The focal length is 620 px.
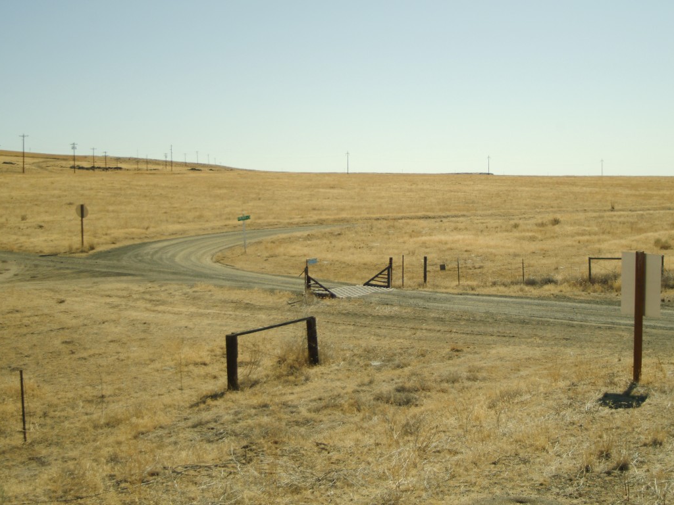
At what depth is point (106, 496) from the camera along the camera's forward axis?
6.84 metres

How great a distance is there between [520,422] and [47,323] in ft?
60.6

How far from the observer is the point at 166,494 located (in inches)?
261

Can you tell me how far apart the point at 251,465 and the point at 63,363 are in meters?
11.6

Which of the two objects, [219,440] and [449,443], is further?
[219,440]

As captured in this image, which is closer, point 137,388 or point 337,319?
point 137,388

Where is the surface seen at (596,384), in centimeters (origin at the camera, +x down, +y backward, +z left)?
(195, -883, -381)

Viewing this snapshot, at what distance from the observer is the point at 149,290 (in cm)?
2680

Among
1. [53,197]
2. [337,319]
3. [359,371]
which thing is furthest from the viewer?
[53,197]

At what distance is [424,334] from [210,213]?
161ft

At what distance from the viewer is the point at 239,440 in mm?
8362

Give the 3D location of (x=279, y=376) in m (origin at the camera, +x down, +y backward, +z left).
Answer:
(2.53, -12.73, 1.16)

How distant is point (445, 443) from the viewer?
7.00 metres

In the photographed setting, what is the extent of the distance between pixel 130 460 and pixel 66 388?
24.8 feet

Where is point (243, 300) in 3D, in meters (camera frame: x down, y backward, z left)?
(1.77, -23.26, 3.46)

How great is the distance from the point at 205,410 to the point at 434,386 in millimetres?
3938

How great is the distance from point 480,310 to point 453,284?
21.0ft

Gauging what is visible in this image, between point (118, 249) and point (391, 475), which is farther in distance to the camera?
point (118, 249)

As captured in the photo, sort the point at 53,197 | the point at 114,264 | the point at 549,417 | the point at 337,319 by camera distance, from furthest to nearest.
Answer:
the point at 53,197
the point at 114,264
the point at 337,319
the point at 549,417

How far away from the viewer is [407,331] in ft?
55.7

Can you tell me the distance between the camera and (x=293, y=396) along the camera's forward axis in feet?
35.7

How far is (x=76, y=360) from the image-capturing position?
17.2 metres

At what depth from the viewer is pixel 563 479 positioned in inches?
224
